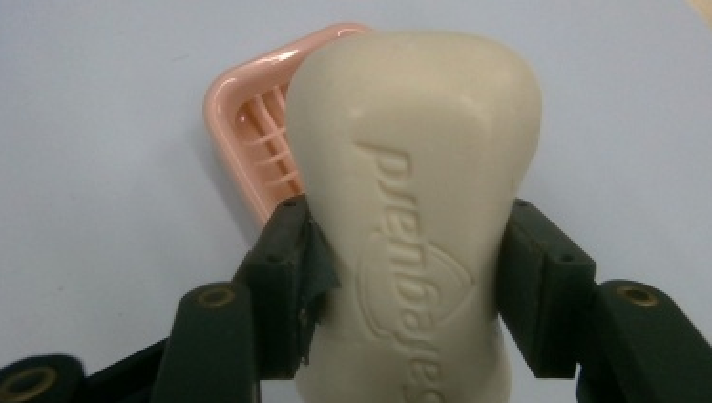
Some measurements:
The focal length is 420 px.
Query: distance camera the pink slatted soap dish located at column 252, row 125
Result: Maybe 178 mm.
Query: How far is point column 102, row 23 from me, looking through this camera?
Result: The depth is 193 mm.
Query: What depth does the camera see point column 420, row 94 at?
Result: Depth: 75 mm.
